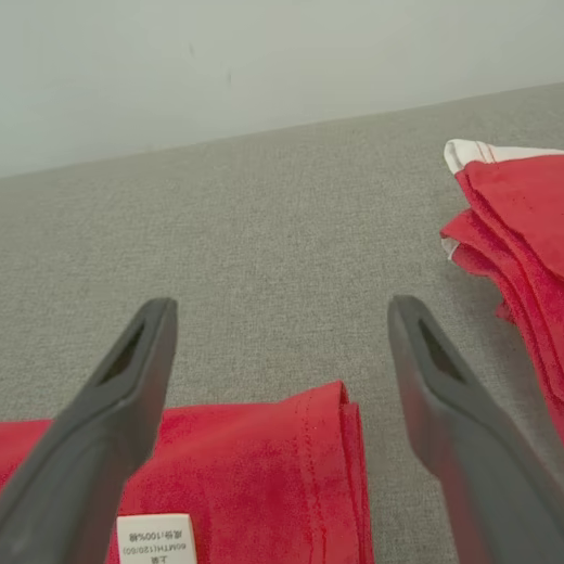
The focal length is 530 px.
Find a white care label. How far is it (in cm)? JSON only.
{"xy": [153, 537], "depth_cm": 17.6}
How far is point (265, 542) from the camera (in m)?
0.193
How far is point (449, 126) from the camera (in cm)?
40.2
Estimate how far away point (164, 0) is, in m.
0.529
